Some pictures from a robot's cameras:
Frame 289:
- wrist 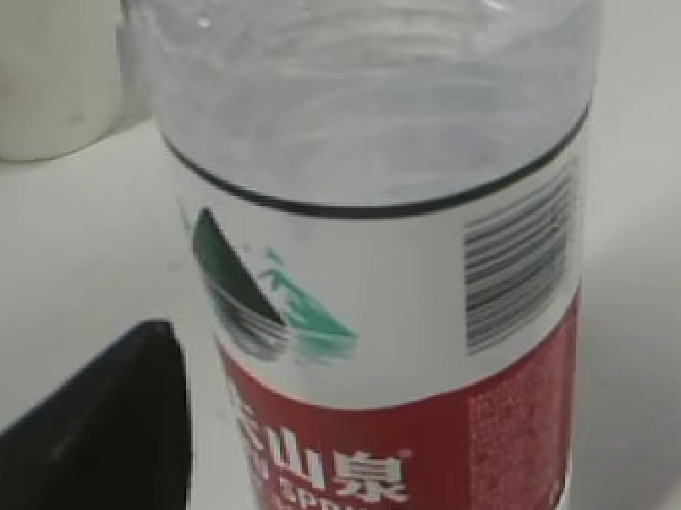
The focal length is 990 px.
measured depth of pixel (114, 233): 0.321 metres
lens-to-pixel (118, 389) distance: 0.103 metres
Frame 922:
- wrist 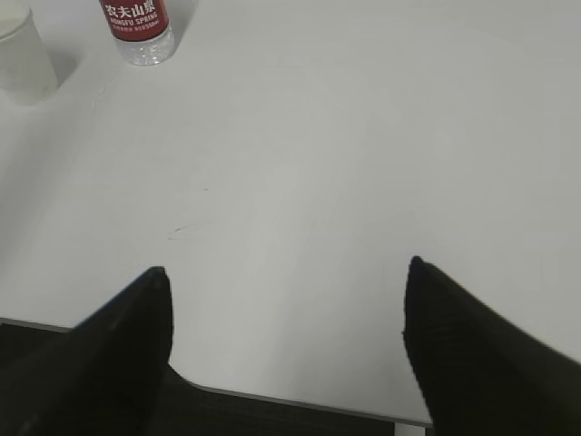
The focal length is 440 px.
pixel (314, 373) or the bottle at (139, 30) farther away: the bottle at (139, 30)
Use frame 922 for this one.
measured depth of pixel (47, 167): 0.423 metres
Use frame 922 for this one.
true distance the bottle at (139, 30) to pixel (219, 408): 0.380 metres
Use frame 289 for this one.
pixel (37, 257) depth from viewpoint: 0.316 metres
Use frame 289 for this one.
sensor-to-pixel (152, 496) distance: 0.113 metres
